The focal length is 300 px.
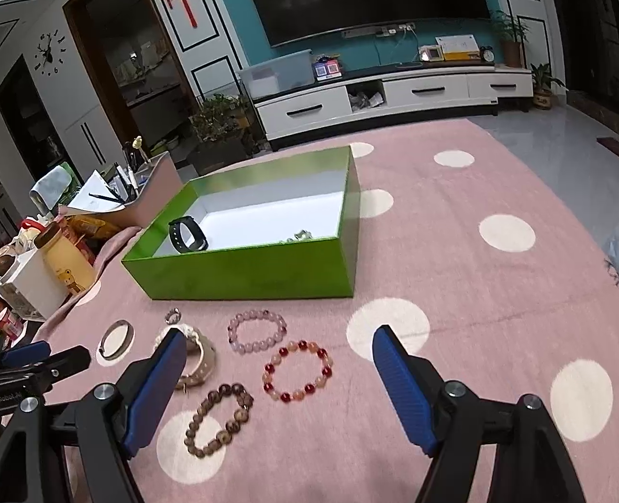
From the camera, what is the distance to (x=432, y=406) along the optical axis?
2.79 inches

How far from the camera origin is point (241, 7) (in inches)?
60.01

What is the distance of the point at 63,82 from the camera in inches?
68.58

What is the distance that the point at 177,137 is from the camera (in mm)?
3372

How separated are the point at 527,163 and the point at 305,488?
161.9 centimetres

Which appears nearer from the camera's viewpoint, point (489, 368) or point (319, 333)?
point (489, 368)

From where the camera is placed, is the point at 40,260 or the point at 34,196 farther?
the point at 34,196

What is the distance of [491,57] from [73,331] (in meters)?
2.556

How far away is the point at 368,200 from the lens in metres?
0.405

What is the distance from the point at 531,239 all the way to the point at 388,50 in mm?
2050

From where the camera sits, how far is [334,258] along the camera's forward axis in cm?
25.2

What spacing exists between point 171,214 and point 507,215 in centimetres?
47.4

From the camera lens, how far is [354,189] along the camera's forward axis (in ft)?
1.170

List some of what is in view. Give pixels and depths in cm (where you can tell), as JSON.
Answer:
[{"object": "brown bead bracelet", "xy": [219, 419]}, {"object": "red bead bracelet", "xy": [298, 370]}, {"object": "pale pink bracelet", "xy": [257, 329]}, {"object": "green box", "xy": [248, 273], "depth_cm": 28.4}, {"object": "black wristband", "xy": [189, 235]}]

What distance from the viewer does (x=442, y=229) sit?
32.1cm

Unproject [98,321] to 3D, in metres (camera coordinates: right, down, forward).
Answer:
(-0.317, 0.108, 0.354)

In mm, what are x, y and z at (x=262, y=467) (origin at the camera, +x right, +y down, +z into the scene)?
(-30, 160, 174)

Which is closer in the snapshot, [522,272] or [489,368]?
[489,368]
